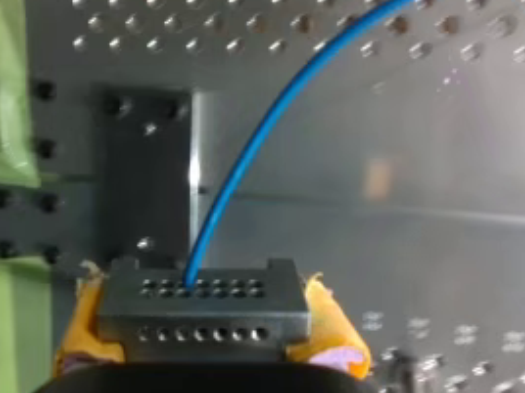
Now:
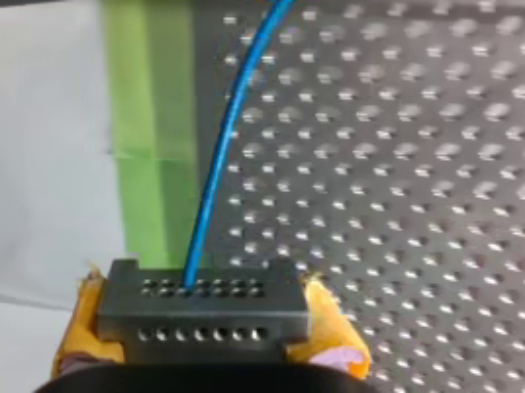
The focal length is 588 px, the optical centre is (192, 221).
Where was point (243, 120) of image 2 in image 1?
hidden
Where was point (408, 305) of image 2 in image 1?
out of view
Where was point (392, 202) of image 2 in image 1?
out of view
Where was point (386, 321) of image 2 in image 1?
out of view
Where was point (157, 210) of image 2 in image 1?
out of view
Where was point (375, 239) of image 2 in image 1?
out of view
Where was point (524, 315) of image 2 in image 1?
out of view
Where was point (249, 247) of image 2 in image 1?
out of view
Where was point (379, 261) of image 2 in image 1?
out of view
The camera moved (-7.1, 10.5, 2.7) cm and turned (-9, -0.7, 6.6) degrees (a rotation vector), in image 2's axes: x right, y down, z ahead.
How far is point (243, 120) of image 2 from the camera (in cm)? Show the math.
In image 1: hidden, so can't triangulate
Estimated depth: about 32.4 cm
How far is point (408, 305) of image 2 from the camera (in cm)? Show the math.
In image 1: out of view, so can't triangulate
Estimated depth: about 34.0 cm
